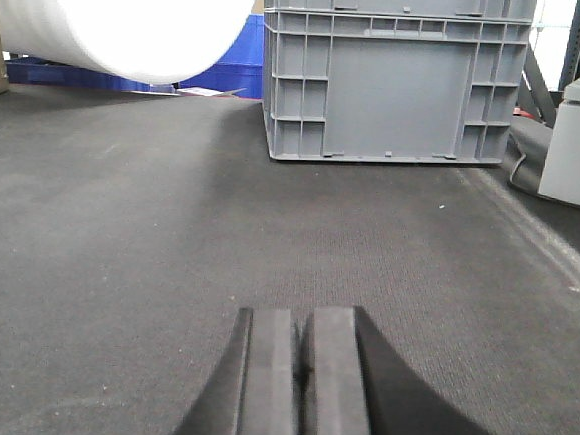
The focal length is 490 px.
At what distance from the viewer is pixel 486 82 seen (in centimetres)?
77.8

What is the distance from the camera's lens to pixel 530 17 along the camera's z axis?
0.701 m

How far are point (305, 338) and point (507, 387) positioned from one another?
0.293 m

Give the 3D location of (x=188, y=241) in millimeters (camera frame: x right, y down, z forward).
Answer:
(-109, 26, 531)

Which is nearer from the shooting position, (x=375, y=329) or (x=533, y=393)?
(x=375, y=329)

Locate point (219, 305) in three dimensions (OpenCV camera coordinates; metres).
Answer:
(-0.060, 0.075, 0.421)

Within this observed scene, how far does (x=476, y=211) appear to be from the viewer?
2.133ft

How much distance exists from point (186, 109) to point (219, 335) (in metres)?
0.873

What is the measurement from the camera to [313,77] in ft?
2.497

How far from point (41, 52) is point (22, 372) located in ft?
3.853

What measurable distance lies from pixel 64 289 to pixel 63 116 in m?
0.716

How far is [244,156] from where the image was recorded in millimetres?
840

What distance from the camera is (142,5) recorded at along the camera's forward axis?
1.129 metres

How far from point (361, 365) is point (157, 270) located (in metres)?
0.401

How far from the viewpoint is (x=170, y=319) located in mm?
400

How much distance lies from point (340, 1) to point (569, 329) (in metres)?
0.541

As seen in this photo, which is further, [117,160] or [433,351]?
[117,160]

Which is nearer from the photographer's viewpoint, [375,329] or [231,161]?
[375,329]

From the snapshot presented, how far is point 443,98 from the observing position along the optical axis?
787 millimetres

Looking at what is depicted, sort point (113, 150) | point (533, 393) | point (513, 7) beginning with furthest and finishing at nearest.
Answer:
1. point (113, 150)
2. point (513, 7)
3. point (533, 393)

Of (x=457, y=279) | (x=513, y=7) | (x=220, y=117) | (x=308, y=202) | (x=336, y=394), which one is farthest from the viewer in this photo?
(x=220, y=117)

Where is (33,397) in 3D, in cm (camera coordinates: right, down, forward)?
(-16.1, 11.4, 31.9)

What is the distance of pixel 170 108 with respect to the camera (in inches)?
45.97
